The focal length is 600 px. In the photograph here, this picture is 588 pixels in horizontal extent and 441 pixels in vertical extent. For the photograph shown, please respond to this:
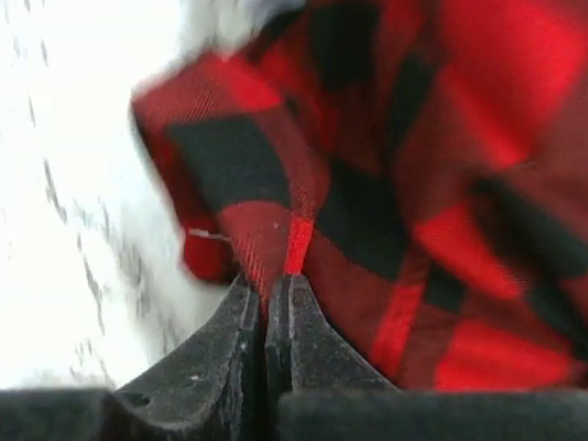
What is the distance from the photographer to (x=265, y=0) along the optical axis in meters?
0.225

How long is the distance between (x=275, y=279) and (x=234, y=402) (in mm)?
61

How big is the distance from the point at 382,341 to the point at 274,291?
0.255 feet

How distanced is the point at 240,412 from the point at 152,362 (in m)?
0.223

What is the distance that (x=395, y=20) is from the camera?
16.2 cm

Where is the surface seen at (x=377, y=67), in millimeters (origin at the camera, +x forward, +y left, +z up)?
(174, -24, 45)

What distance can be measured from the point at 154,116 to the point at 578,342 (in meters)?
0.142

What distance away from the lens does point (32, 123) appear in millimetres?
297

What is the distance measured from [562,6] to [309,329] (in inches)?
3.62

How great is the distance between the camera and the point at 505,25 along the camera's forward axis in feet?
0.450

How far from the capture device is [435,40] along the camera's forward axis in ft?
0.498

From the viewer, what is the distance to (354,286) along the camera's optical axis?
19.9 centimetres

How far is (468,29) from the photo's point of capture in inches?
5.63

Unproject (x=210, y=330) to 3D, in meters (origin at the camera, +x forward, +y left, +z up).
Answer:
(0.104, 0.014, -0.019)

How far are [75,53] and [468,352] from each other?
242mm

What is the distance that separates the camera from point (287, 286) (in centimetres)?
13.1

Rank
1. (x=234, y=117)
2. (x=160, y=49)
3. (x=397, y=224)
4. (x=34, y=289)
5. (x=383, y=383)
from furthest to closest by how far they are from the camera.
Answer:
(x=160, y=49), (x=34, y=289), (x=397, y=224), (x=234, y=117), (x=383, y=383)

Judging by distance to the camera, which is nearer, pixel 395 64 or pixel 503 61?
pixel 503 61

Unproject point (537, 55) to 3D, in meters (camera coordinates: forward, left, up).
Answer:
(0.135, -0.056, 0.038)

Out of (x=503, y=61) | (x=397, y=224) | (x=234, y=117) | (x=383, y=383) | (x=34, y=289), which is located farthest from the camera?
(x=34, y=289)

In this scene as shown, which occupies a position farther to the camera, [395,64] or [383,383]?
[395,64]

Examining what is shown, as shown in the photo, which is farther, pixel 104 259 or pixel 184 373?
pixel 104 259

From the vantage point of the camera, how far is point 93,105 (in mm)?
304
